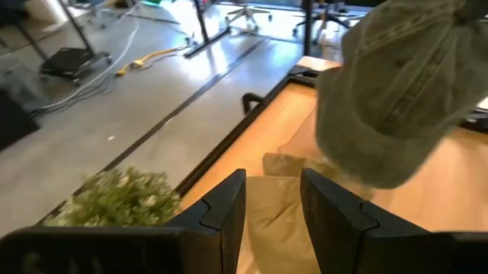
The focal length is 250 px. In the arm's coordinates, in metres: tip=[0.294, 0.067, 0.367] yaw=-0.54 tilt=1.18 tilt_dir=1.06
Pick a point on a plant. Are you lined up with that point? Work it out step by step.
Plant: at (130, 198)
Where the gripper would land if lowered straight down: below the image
Offset right in the image ~ -0.188 m
Offset up in the image ~ 0.130 m
Image right, in the arm's axes = (cos(yaw), sin(yaw)) = (cos(-0.54), sin(-0.54)) = (0.858, -0.514)
Image up, in the arm's axes = (-sin(yaw), cos(yaw)) = (0.514, 0.858)
Move = offset right * image right + offset up * image up = -0.188 * (0.858, -0.514) + 0.130 * (0.514, 0.858) = (-0.094, 0.208) m
Goal = tip + move = (0.294, 0.067) + (-0.094, 0.208) = (0.200, 0.275) m
Distance to move = sqrt((-0.094)**2 + 0.208**2) = 0.228 m
Lined up (within 0.02 m)? 0.228 >= 0.02, so no
